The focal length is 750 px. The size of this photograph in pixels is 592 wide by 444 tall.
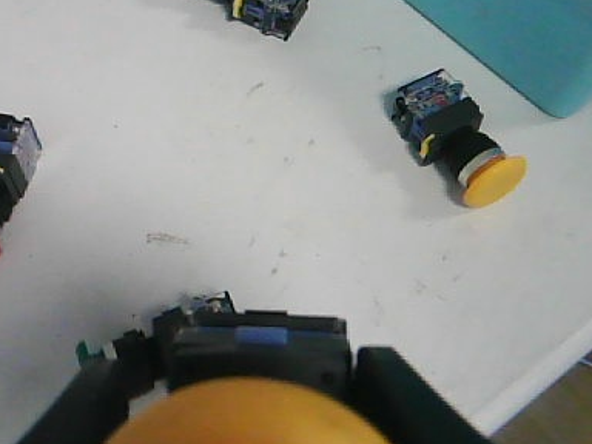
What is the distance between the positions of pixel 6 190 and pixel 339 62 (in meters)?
0.214

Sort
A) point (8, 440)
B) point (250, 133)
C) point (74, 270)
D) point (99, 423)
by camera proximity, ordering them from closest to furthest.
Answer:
point (99, 423) < point (8, 440) < point (74, 270) < point (250, 133)

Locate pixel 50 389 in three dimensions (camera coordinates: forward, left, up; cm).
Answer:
(36.6, 11.8, -8.0)

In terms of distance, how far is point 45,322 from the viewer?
1.250ft

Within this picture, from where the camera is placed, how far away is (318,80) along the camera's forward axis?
1.512ft

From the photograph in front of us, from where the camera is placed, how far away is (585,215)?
16.90 inches

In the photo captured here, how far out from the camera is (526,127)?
0.454m

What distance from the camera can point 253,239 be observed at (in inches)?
16.15

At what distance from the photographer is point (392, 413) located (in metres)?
0.091

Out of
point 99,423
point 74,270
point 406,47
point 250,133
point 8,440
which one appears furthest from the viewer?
point 406,47

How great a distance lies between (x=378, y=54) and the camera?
472mm

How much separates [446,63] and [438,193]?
9.3 cm

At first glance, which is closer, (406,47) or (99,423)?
(99,423)

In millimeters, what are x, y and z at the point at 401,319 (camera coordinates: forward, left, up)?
(395, -54, -50)

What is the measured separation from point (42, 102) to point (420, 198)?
228 mm

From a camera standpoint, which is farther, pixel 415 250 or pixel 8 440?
pixel 415 250

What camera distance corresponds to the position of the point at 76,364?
14.66 inches

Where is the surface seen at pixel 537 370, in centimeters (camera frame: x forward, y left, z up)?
(38.7, -11.8, -7.3)

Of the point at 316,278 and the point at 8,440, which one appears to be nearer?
the point at 8,440

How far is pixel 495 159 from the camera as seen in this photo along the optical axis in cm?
40.2

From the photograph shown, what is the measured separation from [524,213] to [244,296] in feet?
0.533

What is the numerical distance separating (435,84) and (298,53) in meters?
0.092

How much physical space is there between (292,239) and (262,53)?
130 millimetres
